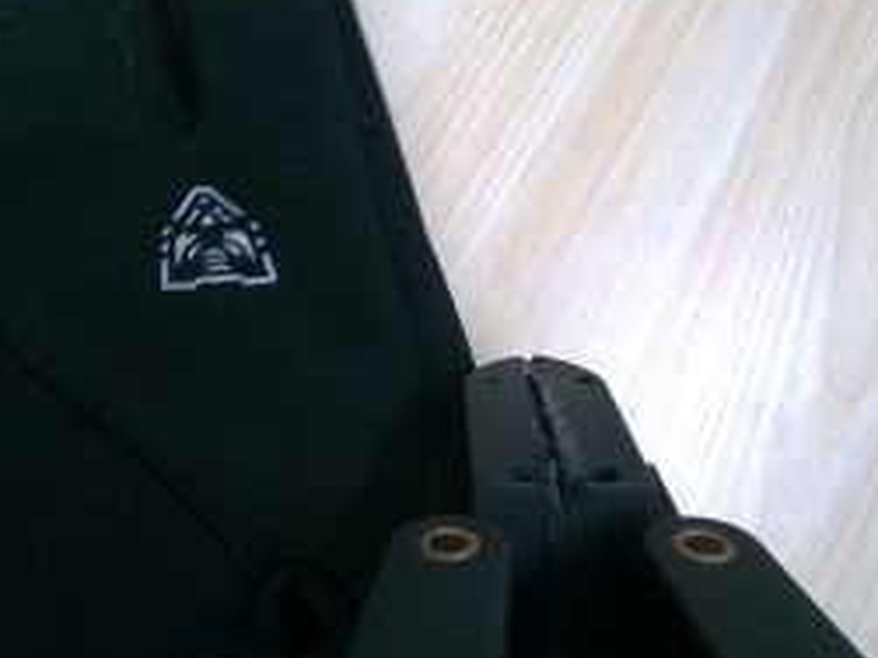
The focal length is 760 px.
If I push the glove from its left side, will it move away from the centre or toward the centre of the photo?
toward the centre
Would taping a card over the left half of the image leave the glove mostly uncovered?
no
